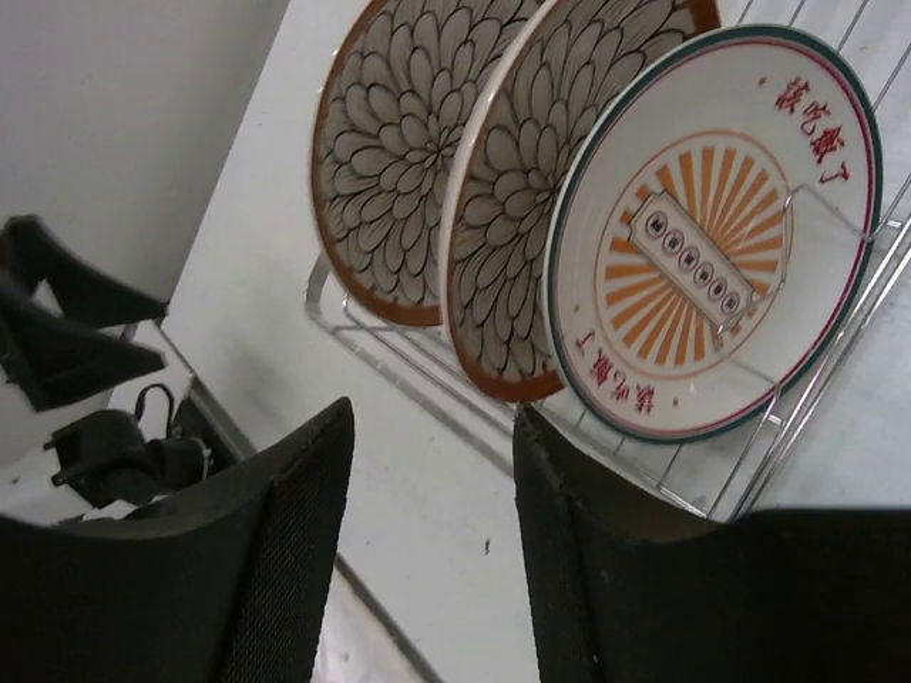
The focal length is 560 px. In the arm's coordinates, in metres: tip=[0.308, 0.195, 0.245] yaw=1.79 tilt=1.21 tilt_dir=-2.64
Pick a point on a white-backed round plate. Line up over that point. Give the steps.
White-backed round plate: at (675, 228)
Where the gripper would land: (622, 441)
Error right in the image: about 0.036 m
Error up in the image: about 0.088 m
Image right, in the arm's axes = (cos(yaw), sin(yaw)) = (cos(1.79), sin(1.79)) = (-0.217, 0.976)
Image up, in the arm's axes = (-sin(yaw), cos(yaw)) = (-0.976, -0.217)
Move = error right * image right + error up * image up = 0.036 * (-0.217, 0.976) + 0.088 * (-0.976, -0.217) = (-0.094, 0.016) m
New position = tip + move = (0.308, 0.195) + (-0.094, 0.016) = (0.214, 0.211) m
Length of the move = sqrt((-0.094)^2 + 0.016^2) = 0.095 m
Lined up to begin with (within 0.02 m)? 0.095 >= 0.02, so no
